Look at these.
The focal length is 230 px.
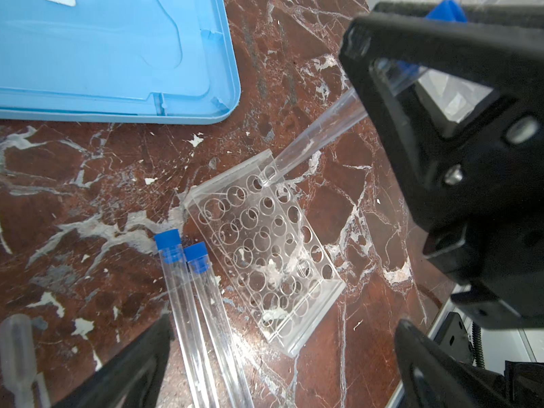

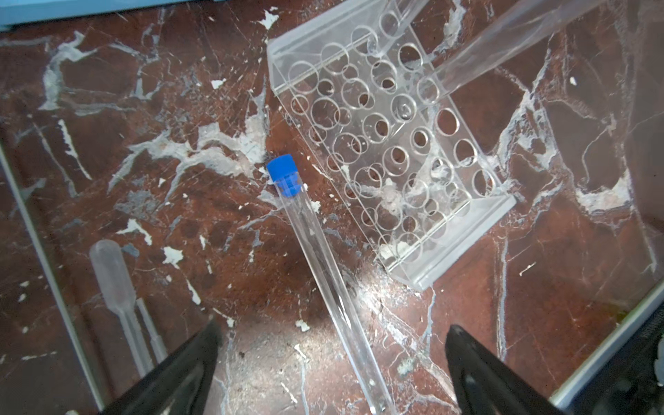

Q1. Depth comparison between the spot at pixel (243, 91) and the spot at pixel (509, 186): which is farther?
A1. the spot at pixel (509, 186)

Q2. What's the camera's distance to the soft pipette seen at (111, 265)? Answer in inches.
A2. 4.5 inches

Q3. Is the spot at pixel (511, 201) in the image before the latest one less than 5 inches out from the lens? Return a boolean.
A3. true

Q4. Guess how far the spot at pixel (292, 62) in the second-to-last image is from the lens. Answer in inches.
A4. 11.1 inches

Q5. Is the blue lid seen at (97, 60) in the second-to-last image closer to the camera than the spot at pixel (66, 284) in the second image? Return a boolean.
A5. false

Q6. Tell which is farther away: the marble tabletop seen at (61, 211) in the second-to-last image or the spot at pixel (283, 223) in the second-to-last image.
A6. the spot at pixel (283, 223) in the second-to-last image

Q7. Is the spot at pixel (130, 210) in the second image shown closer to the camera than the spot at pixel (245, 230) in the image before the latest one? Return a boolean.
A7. true

